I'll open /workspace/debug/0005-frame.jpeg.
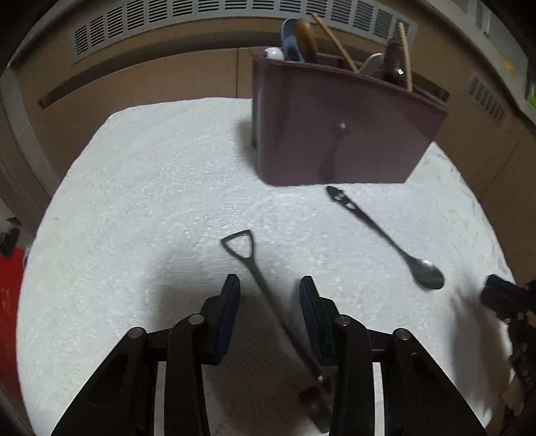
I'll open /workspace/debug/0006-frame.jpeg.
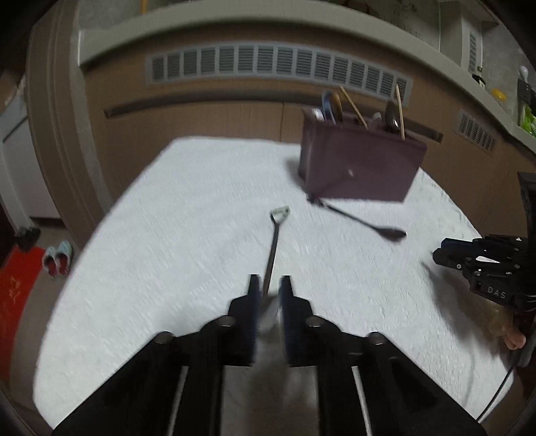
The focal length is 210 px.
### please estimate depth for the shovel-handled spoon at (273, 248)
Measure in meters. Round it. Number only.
0.20

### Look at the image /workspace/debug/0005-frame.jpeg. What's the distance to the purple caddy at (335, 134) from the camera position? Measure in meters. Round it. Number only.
0.14

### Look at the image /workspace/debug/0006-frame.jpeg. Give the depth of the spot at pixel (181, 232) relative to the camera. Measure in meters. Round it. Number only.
0.21

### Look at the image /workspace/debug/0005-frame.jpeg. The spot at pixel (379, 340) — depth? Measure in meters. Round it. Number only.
0.07

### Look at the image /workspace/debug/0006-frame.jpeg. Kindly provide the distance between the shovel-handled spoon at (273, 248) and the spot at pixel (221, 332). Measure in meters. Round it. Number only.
0.13

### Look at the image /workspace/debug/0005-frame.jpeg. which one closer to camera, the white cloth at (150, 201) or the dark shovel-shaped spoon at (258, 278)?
dark shovel-shaped spoon

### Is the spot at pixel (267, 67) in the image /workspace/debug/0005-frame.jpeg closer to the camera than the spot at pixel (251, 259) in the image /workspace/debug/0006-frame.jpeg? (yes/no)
yes

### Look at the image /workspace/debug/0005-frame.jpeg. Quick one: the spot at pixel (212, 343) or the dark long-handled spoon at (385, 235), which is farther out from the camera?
dark long-handled spoon at (385, 235)

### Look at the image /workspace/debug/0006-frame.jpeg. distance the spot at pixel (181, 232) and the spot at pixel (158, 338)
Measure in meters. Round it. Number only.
0.16

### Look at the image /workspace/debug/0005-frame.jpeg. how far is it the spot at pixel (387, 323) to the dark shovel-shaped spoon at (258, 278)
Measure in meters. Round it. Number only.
0.10

